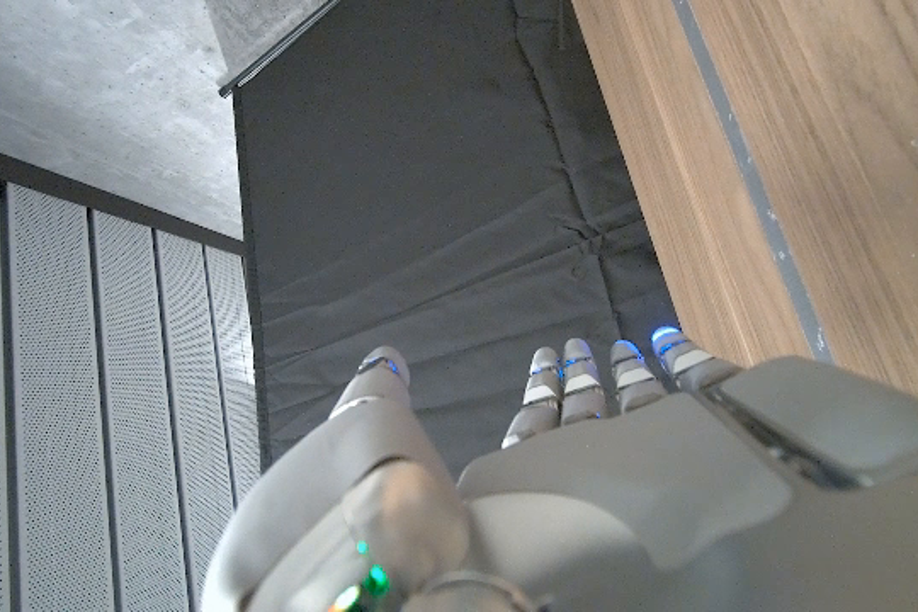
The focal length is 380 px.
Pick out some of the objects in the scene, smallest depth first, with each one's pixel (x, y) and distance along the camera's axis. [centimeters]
brown wooden panel: [725, 284]; 31.7 cm
black fabric curtain: [447, 186]; 73.3 cm

